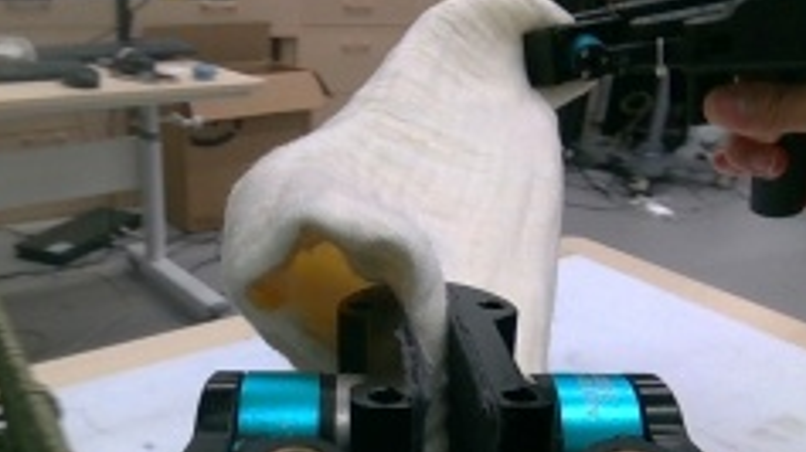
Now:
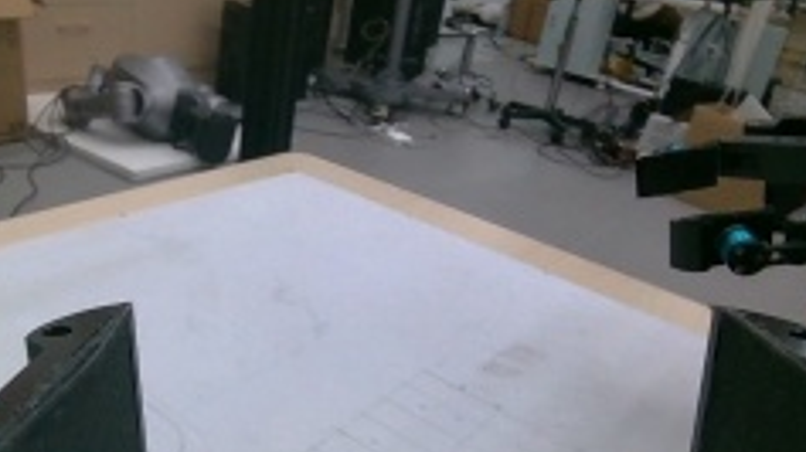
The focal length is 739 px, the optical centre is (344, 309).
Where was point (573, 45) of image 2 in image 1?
out of view
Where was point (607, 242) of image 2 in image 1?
out of view
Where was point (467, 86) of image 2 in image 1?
hidden
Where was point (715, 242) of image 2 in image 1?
moved
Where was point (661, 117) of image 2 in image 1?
out of view
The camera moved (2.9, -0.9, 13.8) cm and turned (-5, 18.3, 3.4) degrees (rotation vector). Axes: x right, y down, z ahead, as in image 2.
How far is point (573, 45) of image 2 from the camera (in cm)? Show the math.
Match in image 1: out of view, so can't triangulate
Estimated depth ≈ 408.4 cm
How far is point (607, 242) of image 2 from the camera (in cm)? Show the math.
Match in image 1: out of view, so can't triangulate
Estimated depth ≈ 263.4 cm
